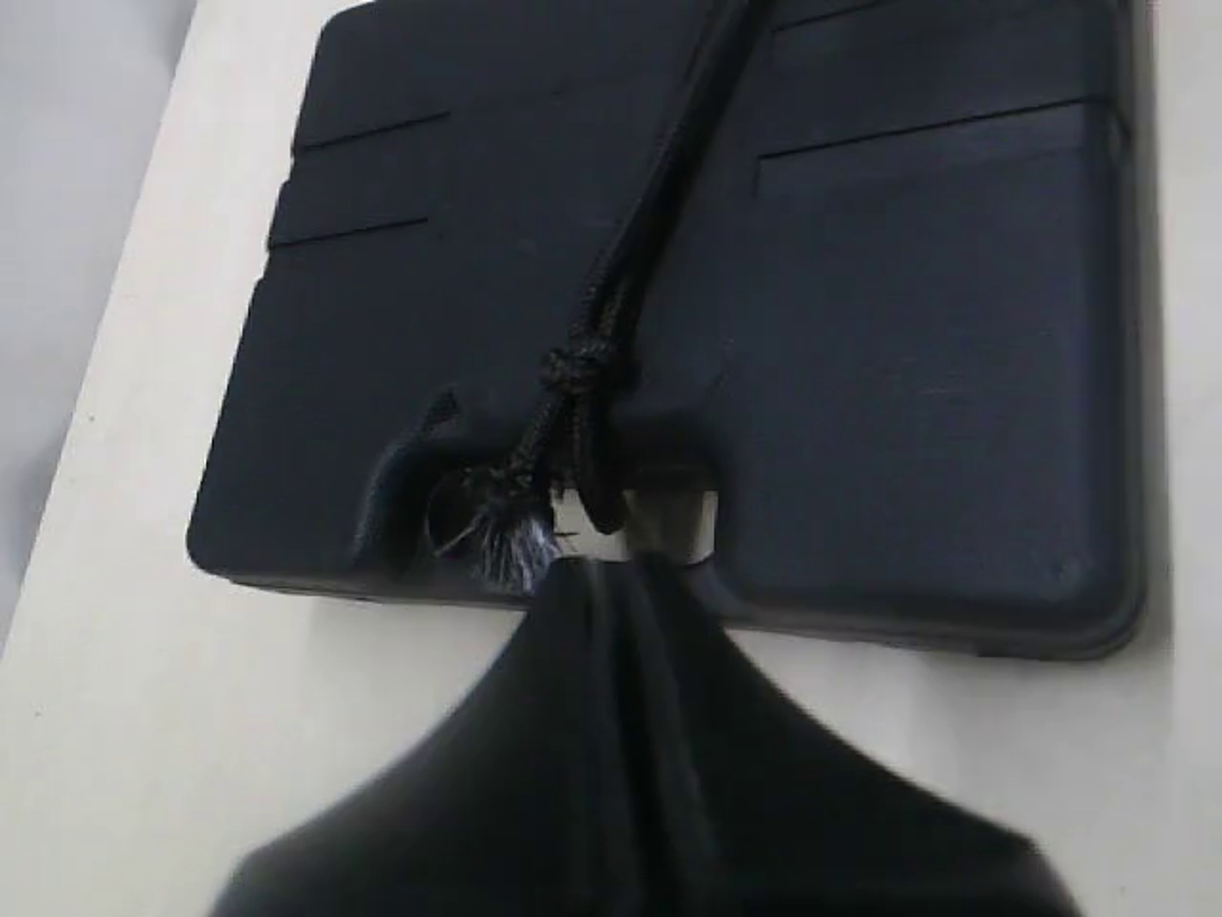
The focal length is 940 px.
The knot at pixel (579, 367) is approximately 0.5 in in width.
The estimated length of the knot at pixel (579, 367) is 0.7 in.
